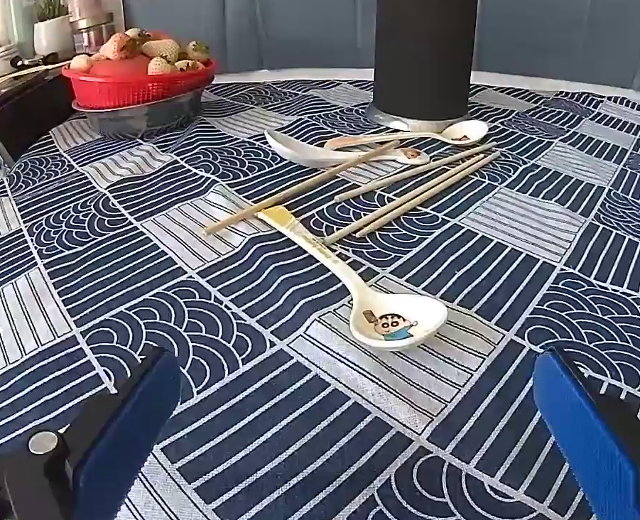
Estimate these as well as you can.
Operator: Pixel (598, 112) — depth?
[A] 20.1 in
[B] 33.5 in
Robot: [A]
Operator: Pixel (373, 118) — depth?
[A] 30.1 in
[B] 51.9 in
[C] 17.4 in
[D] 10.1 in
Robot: [C]
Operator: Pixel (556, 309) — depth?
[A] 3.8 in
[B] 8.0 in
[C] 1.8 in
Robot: [B]
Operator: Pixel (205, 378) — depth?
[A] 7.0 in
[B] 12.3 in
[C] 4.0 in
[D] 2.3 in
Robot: [A]
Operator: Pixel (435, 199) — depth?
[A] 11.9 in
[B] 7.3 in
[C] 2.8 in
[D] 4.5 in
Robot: [A]
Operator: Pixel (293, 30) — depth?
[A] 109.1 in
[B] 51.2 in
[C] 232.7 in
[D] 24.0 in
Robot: [D]
